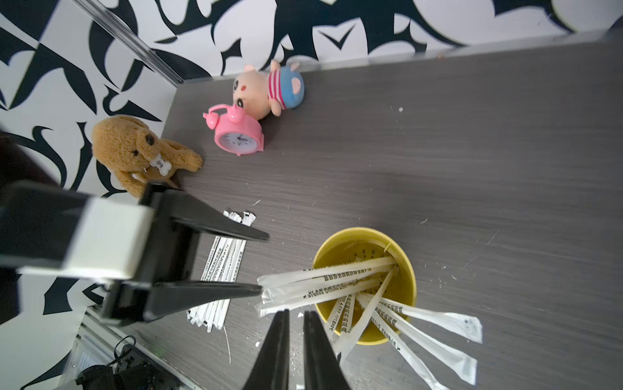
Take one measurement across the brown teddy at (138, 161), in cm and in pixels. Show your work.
Physical size ≈ 12.6 cm
Opposite edges: (124, 187), (154, 134)
Apparent size = sqrt((154 - 124)^2 + (187 - 134)^2) = 61 px
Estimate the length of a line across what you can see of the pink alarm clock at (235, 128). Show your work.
Physical size ≈ 9.9 cm
Opposite edges: (214, 139), (255, 120)
Apparent size = sqrt((255 - 214)^2 + (139 - 120)^2) = 45 px
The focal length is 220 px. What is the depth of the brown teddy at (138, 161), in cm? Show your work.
Distance from the camera = focal length * physical size / apparent size = 220 * 12.6 / 61 = 45.4 cm
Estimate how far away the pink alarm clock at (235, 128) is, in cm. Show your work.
Distance from the camera = focal length * physical size / apparent size = 220 * 9.9 / 45 = 48.4 cm
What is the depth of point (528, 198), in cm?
32.7
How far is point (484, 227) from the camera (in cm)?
33.8
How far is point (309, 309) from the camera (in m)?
0.394
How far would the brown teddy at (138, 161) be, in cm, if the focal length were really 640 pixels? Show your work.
Distance from the camera = focal length * physical size / apparent size = 640 * 12.6 / 61 = 132.2 cm
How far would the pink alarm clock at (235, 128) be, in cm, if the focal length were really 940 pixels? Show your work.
Distance from the camera = focal length * physical size / apparent size = 940 * 9.9 / 45 = 206.8 cm
